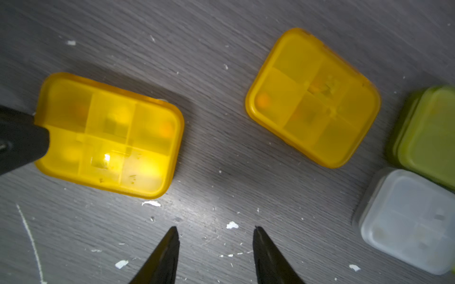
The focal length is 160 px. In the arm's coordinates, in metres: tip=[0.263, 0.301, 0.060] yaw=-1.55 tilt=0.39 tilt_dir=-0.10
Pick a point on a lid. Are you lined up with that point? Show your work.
Lid: at (116, 131)
Spot straight below the gripper: (219, 199)
Offset right in the picture ≈ -0.074 m
Offset up in the picture ≈ 0.057 m
Picture right, in the arm's axes = (cos(yaw), sin(yaw)) = (cos(-1.55), sin(-1.55)) = (0.021, -1.000)
Picture up, in the arm's axes = (-sin(yaw), cos(yaw)) = (1.000, 0.021)
Move = offset right × picture right + offset up × picture up = -0.074 × (0.021, -1.000) + 0.057 × (1.000, 0.021) = (0.055, 0.075) m
Target = tip + move = (0.263, 0.301) + (0.055, 0.075) = (0.318, 0.376) m
Length of the move = √(0.055² + 0.075²) = 0.093 m
Lined up (within 0.02 m)? 0.093 ≥ 0.02, so no
